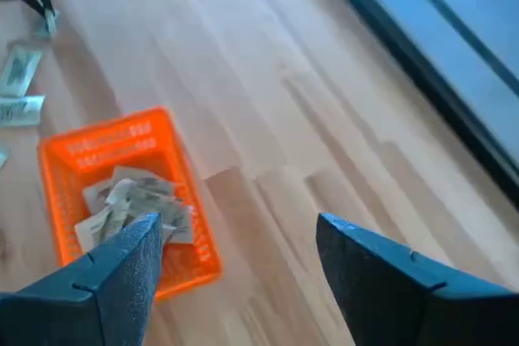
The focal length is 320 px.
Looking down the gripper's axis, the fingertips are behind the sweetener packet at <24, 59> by 28.2 cm.
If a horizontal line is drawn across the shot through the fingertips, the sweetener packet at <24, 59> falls above it.
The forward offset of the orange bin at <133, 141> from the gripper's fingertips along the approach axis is 19.7 cm.
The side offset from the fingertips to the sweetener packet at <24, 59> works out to 22.3 cm left.
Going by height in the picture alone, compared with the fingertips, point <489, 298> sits lower.
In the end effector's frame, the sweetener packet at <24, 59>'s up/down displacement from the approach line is 4.7 cm up.
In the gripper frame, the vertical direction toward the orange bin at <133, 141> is down.
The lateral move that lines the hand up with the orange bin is 8.6 cm left.
